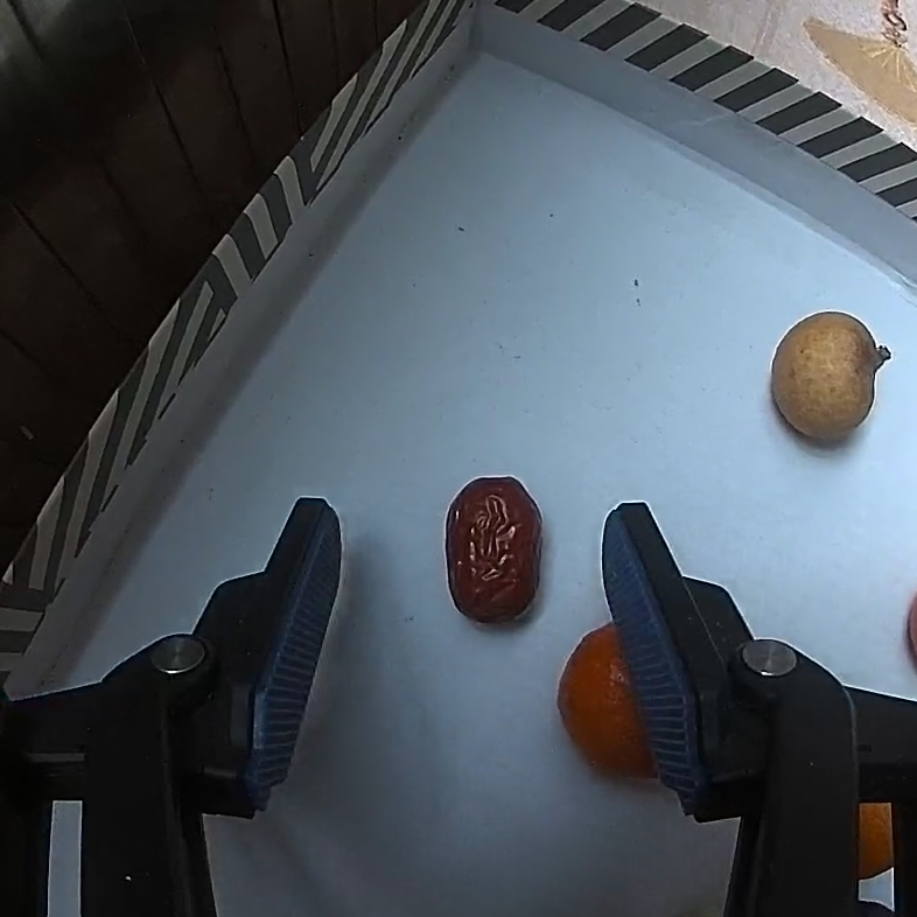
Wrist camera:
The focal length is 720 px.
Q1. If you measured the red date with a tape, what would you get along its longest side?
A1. about 2.8 cm

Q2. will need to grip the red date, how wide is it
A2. about 1.8 cm

